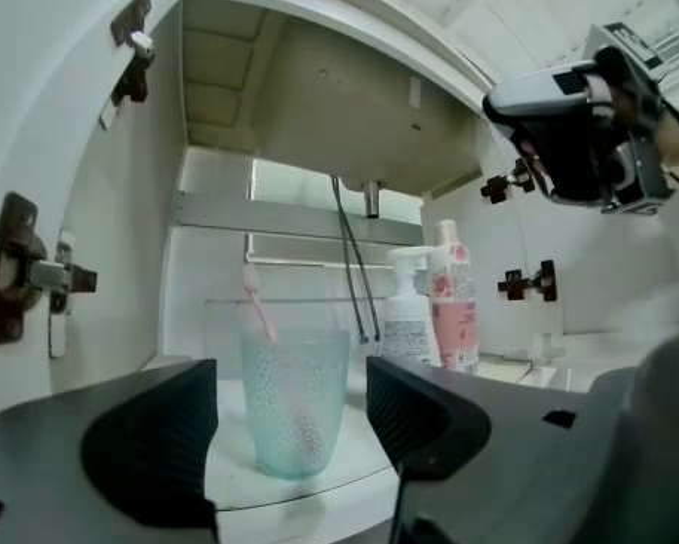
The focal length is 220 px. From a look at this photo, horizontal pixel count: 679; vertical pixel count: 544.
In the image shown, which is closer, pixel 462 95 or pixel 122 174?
pixel 122 174

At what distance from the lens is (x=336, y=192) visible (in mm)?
636

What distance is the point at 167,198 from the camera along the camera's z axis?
351 mm

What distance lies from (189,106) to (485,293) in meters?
0.716

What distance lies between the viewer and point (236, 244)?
514mm

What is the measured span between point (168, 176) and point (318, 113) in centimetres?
31.6

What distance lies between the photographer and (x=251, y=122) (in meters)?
0.407

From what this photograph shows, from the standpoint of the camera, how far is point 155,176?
263mm

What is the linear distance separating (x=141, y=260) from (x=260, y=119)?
349 mm

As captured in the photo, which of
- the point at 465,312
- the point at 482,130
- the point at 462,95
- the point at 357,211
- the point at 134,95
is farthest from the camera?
the point at 357,211

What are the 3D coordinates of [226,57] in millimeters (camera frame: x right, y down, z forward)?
(-180, -370, 251)

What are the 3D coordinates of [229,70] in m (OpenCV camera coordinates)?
(-0.186, -0.366, 0.279)

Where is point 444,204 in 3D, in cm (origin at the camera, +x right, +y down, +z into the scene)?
(24.5, -14.9, 48.7)

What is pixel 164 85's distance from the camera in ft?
0.644

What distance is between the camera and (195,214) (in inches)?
17.29

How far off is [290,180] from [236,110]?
15.09 inches

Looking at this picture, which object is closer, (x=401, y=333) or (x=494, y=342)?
(x=401, y=333)

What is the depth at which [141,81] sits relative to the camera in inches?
4.13

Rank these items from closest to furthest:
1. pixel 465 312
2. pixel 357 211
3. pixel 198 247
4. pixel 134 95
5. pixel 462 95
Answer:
pixel 134 95 → pixel 465 312 → pixel 462 95 → pixel 198 247 → pixel 357 211

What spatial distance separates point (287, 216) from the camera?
54.9 centimetres

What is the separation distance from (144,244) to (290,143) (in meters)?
0.328

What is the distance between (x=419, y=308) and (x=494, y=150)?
14.78 inches

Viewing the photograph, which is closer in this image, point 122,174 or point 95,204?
point 95,204
